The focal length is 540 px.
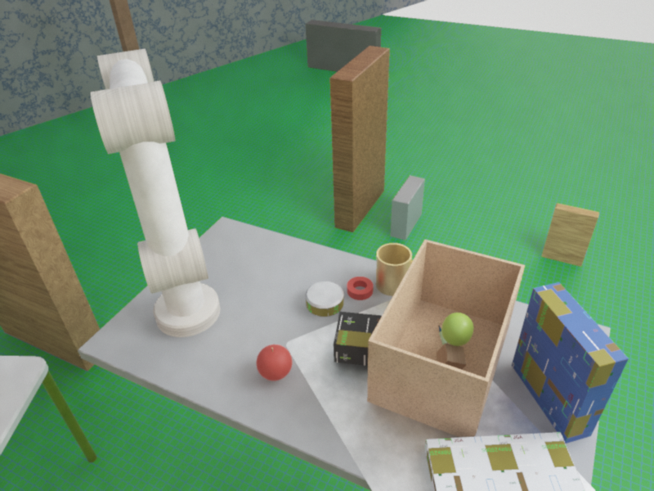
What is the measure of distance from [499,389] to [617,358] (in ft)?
0.853

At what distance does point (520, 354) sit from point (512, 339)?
0.098m

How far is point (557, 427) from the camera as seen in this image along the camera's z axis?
0.939 meters

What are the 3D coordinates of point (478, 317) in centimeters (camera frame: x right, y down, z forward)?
(32.7, 15.4, 115.9)

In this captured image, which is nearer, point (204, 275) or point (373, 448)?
point (373, 448)

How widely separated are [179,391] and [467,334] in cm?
56.1

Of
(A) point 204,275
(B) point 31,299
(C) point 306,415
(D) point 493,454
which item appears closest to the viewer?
(D) point 493,454

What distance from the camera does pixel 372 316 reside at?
3.611 ft

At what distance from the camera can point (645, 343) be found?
1.969 meters

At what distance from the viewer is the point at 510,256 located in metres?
2.374

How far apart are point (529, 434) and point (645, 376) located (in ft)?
3.990

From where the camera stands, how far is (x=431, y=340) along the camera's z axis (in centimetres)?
111.6

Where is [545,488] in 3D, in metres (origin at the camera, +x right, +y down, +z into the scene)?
(0.341, 0.380, 0.839)

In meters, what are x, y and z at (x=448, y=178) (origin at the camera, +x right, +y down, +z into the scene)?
(0.653, -0.358, 2.890)

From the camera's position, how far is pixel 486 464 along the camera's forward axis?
0.874 meters

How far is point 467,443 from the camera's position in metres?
0.903

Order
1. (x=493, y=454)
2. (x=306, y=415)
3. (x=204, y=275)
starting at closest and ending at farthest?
(x=493, y=454) → (x=306, y=415) → (x=204, y=275)

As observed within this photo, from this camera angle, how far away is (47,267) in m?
1.678

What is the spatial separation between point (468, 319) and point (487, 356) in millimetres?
116

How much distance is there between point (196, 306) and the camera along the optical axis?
115.1cm

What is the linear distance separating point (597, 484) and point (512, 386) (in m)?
0.817

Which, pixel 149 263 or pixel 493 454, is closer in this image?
pixel 493 454
